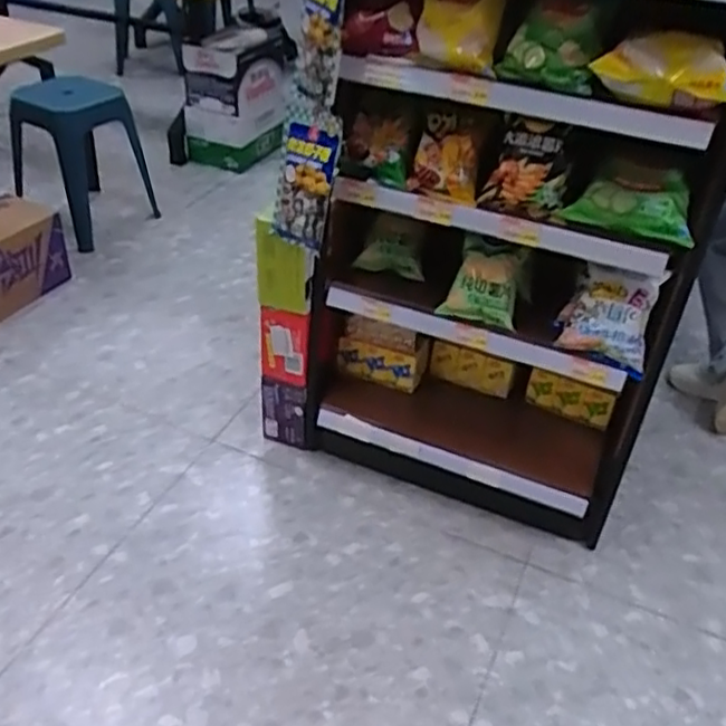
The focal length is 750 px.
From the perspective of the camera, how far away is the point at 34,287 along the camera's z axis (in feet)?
7.639

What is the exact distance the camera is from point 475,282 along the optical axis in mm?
1526

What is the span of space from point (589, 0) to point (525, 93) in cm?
24.3

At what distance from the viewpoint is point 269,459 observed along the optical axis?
1796mm

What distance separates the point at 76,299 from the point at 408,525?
135.4cm

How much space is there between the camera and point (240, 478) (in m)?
1.744

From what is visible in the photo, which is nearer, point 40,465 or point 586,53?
point 586,53

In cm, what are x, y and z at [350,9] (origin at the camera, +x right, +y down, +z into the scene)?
(-2.3, -63.8, 134.0)

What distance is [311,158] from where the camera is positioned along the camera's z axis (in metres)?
1.446

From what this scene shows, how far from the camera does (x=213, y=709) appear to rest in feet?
4.295

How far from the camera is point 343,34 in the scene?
4.382ft

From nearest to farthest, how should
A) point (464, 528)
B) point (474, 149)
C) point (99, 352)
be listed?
1. point (474, 149)
2. point (464, 528)
3. point (99, 352)

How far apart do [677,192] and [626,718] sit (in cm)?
94.8

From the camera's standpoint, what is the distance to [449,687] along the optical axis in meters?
1.375

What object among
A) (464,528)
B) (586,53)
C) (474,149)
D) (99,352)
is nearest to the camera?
(586,53)

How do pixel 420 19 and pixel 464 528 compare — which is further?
pixel 464 528

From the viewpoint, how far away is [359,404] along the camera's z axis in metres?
1.752

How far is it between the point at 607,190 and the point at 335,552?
0.905m

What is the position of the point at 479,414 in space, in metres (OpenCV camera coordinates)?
(0.278, 0.124, 1.778)

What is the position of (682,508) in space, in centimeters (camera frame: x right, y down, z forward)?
(78.8, 35.9, 184.6)

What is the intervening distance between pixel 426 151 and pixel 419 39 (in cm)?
20.3

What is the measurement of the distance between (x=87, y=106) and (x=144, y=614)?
1.867 meters
